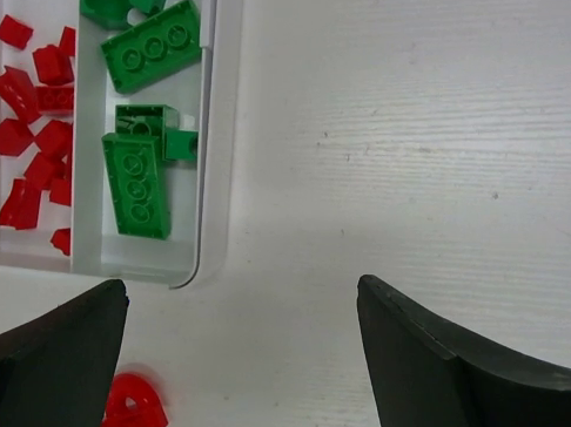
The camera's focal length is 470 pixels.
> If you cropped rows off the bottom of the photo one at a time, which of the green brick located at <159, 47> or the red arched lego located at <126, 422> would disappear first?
The red arched lego.
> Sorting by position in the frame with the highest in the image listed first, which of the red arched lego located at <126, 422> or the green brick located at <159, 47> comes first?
The green brick.
